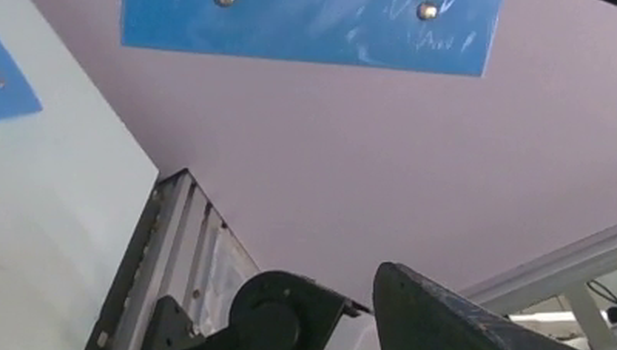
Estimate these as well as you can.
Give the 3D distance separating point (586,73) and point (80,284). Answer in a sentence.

I'd say 509 millimetres.

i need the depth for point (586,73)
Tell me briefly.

Roughly 681 millimetres from the viewpoint.

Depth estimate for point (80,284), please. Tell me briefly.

436 millimetres from the camera.

